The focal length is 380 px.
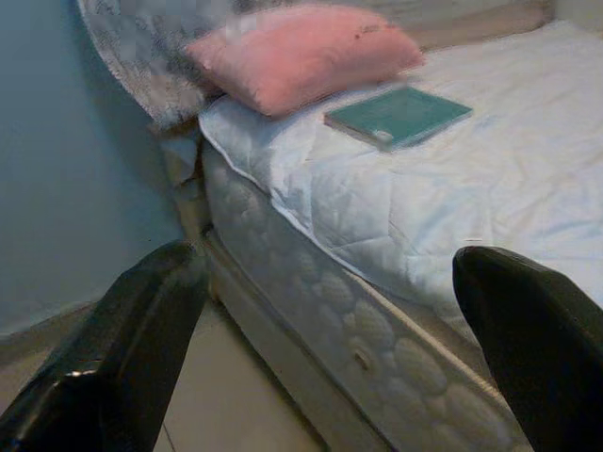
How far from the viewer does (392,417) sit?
0.524 metres

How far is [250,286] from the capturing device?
84.0 cm

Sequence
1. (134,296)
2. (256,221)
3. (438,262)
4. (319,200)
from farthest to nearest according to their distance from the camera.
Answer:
(256,221) → (319,200) → (438,262) → (134,296)

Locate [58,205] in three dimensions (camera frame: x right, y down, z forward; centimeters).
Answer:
(-58.0, -4.2, 89.5)

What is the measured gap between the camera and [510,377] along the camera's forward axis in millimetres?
81

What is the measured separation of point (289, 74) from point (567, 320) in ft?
2.092

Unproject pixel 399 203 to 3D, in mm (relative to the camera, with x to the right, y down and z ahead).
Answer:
(126, -25, 497)

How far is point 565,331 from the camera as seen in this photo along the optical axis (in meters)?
0.065

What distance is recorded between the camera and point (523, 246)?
1.399 feet

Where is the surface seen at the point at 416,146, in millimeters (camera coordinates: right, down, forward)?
(177, -120, 594)

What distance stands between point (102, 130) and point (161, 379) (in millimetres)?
952

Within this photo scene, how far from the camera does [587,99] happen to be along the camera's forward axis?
0.772m

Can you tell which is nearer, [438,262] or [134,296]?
[134,296]

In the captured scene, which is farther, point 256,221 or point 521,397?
point 256,221

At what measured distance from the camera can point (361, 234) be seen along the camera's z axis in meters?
0.504

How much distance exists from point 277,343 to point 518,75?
0.836 m

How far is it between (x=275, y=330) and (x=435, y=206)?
440mm

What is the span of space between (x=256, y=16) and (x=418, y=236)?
54.4cm

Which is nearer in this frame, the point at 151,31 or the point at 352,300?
the point at 352,300

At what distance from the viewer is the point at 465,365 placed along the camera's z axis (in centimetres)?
40.1

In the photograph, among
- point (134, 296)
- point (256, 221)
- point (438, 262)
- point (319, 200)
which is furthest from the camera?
point (256, 221)

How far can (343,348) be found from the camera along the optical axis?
0.567 meters

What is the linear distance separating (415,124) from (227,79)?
33.2 cm
